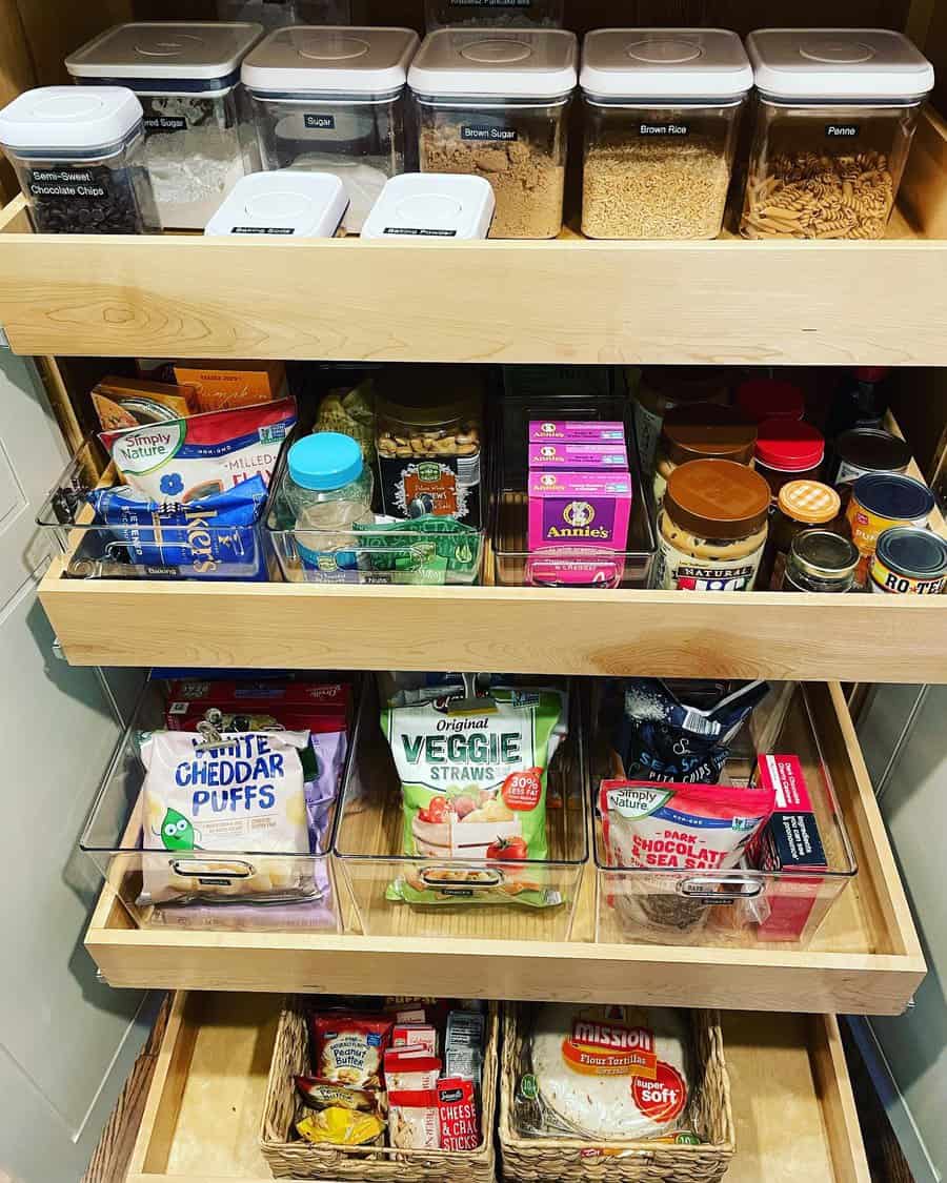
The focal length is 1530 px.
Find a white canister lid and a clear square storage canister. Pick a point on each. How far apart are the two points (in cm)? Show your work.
White canister lid: at (166, 51), depth ~ 124.7 cm
Clear square storage canister: at (830, 130), depth ~ 119.9 cm
Gap across the image ~ 53.4 cm
Depth gap = 124.7 - 119.9 = 4.8 cm
Total distance = sqrt(gap across the image**2 + depth gap**2) = sqrt(53.4**2 + 4.8**2) = 53.6 cm
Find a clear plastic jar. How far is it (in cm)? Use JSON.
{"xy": [661, 130], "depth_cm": 119.7}
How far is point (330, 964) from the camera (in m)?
1.478
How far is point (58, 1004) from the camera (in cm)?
154.5
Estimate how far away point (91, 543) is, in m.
1.334
